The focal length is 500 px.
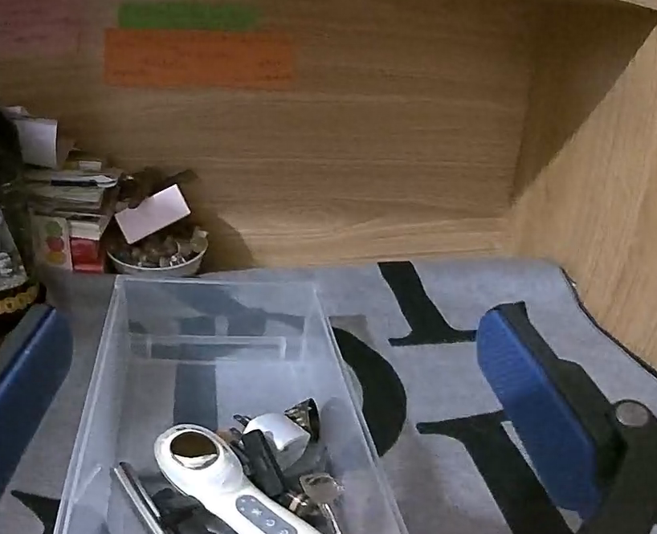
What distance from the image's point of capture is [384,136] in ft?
1.86

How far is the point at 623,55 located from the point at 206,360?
50.6 cm

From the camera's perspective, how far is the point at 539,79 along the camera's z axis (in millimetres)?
560

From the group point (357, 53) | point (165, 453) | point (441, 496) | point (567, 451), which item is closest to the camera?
point (567, 451)

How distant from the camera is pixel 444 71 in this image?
0.55m

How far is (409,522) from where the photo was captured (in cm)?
29.2

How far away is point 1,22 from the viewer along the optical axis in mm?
386

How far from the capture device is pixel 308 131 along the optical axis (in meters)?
0.54

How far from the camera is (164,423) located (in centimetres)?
33.9

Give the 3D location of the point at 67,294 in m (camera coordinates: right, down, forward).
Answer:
(-0.242, 0.034, 0.419)

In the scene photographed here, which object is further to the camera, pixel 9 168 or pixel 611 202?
pixel 611 202

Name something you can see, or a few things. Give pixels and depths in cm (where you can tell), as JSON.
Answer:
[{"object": "clear plastic bin", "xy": [83, 462]}, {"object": "small white block", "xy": [276, 434], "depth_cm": 30.4}, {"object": "small bowl", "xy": [156, 257], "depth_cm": 46.6}]

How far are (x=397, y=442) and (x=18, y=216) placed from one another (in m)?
0.34

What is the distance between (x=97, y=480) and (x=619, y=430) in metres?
0.28

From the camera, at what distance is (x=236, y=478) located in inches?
10.81

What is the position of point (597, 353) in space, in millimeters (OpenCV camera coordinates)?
(280, 102, 456)

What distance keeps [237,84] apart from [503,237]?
424 mm

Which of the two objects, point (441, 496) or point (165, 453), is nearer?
point (165, 453)
